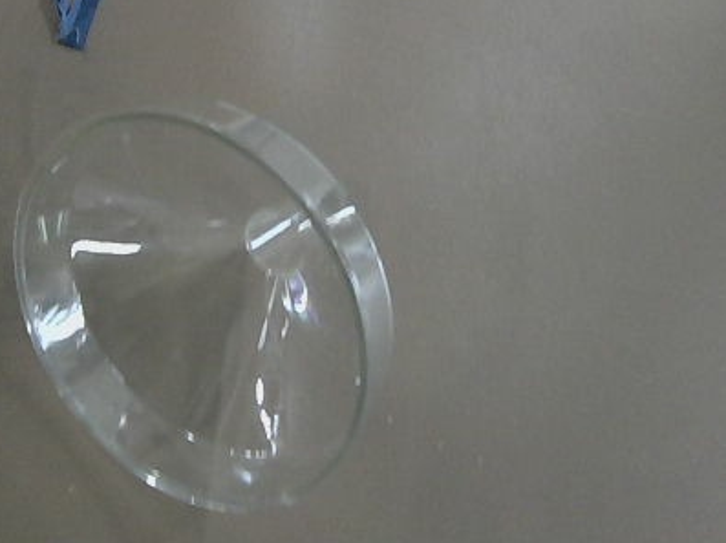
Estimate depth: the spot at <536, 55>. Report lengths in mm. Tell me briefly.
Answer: About 363 mm.
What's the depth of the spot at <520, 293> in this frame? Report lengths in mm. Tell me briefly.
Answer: The camera is 322 mm from the spot at <520, 293>.
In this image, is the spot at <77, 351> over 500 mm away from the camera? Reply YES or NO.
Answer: NO
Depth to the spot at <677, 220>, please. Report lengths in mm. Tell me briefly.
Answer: Approximately 366 mm.
